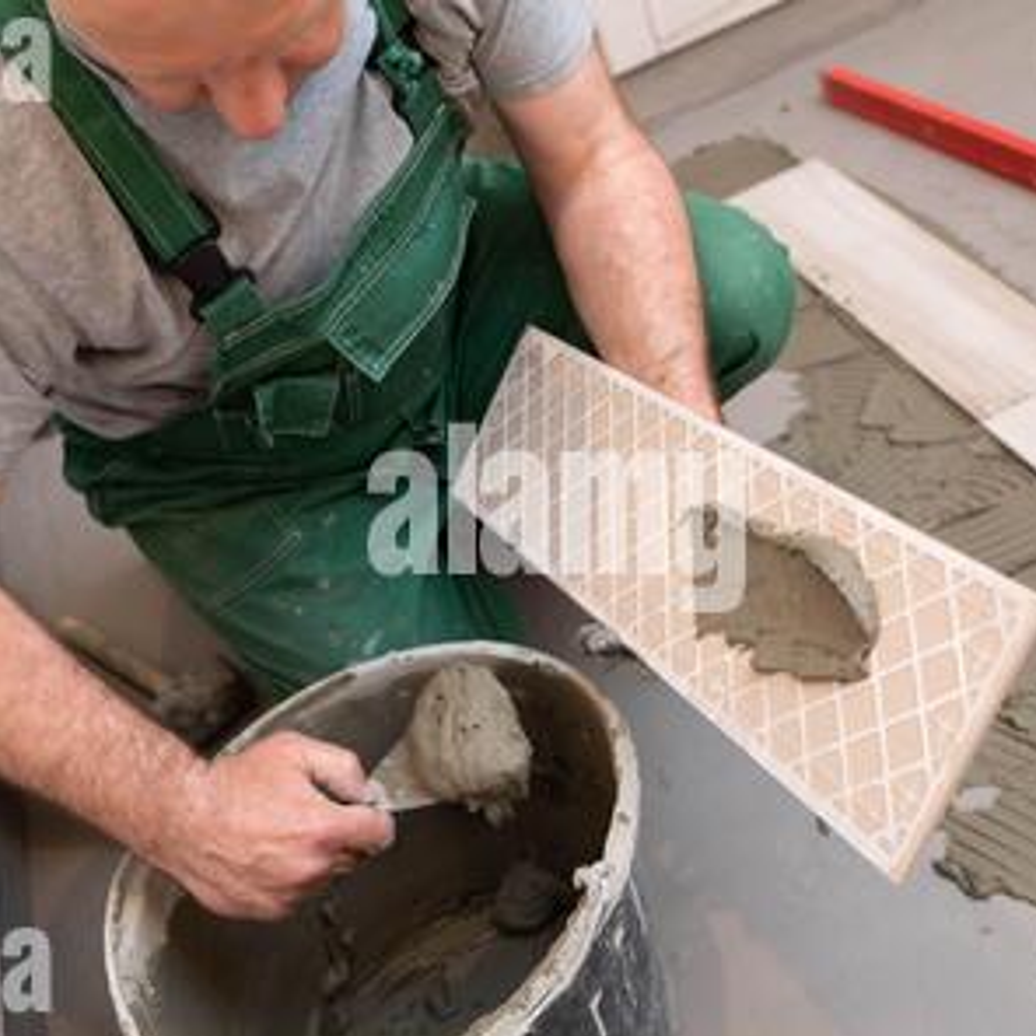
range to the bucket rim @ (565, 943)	120.3 cm
